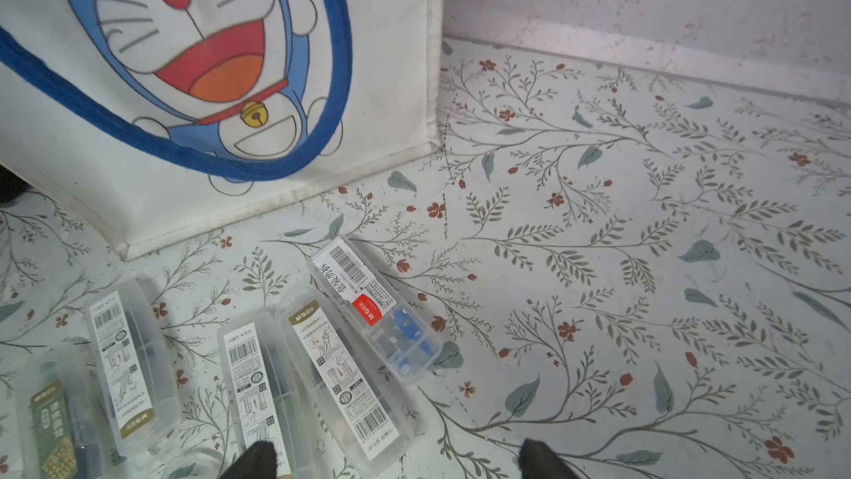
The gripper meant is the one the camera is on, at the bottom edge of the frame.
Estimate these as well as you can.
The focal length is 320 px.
Give the end-effector-frame move to the canvas bag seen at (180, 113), all three parts. Answer: Estimate: 6.0 inches left, 3.3 inches up and 7.1 inches forward.
